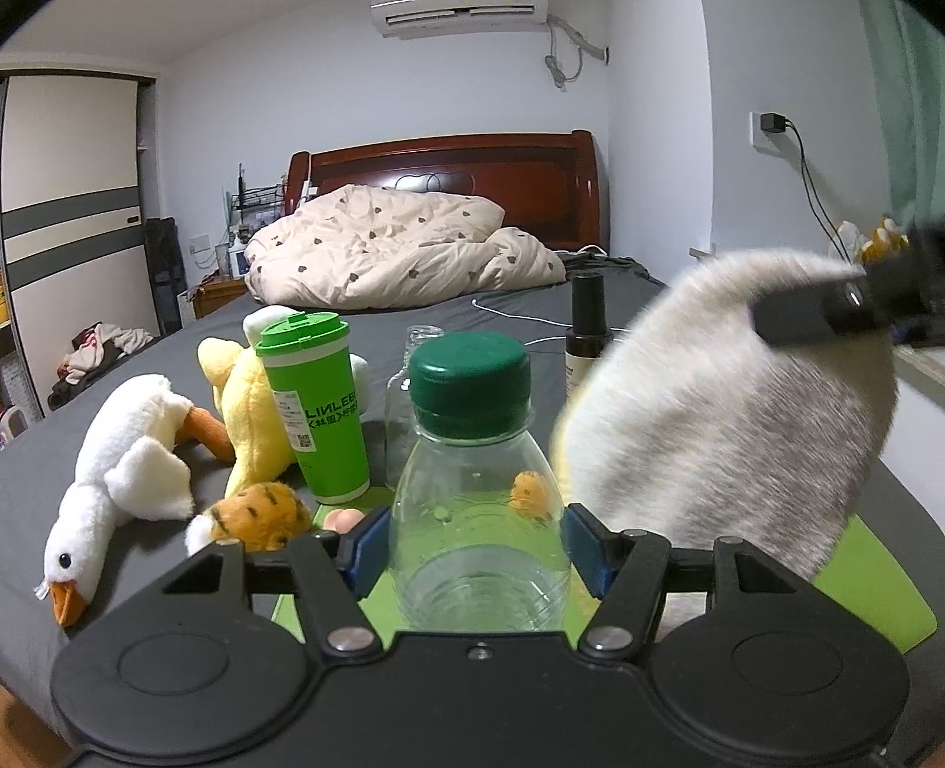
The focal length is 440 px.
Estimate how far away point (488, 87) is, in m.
1.74
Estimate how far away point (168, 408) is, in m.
0.41
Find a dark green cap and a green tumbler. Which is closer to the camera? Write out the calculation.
Dark green cap: at (471, 382), depth ~ 10.3 cm
Green tumbler: at (303, 353), depth ~ 34.4 cm
Compare the depths: 10.3 < 34.4
Closer to the camera: dark green cap
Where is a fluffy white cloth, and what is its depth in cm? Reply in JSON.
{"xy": [795, 446], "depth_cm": 13.0}
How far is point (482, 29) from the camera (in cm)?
158.1
